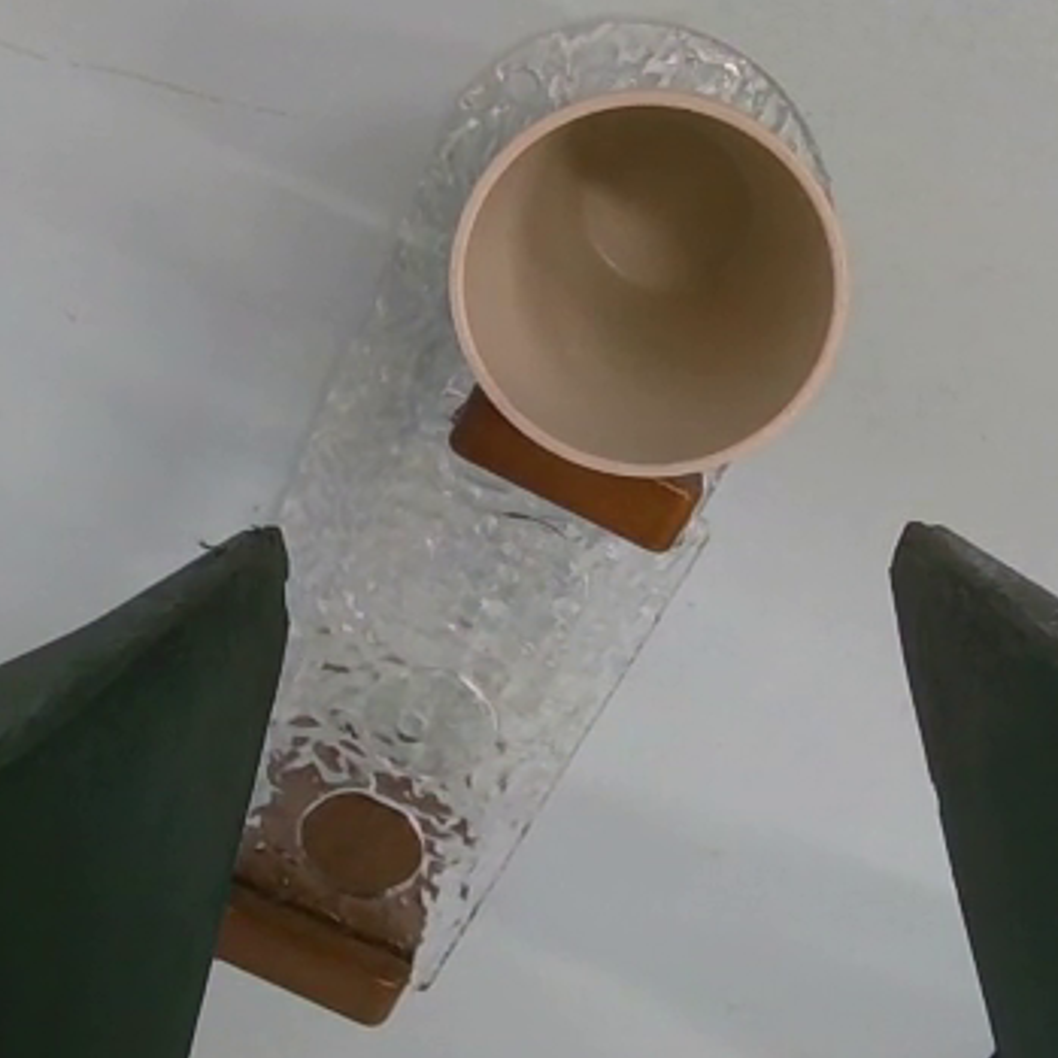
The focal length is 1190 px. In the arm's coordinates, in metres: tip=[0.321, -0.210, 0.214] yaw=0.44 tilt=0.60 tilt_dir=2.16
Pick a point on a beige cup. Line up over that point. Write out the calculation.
Beige cup: pixel (653, 286)
Spot straight below the gripper: (667, 253)
Error right in the image ≈ -0.004 m
Error up in the image ≈ -0.009 m
Image right, in the arm's axes = (cos(yaw), sin(yaw)) = (cos(0.44), sin(0.44)) = (0.905, 0.426)
Image up, in the arm's axes = (-sin(yaw), cos(yaw)) = (-0.426, 0.905)
Move = error right × image right + error up × image up = -0.004 × (0.905, 0.426) + (-0.009) × (-0.426, 0.905) = (0.000, -0.010) m
New position = tip + move = (0.321, -0.210) + (0.000, -0.010) = (0.321, -0.220) m
Distance to move = √(0.000² + (-0.010)²) = 0.010 m
Lined up before the move (within 0.02 m)? 0.010 < 0.02, so yes
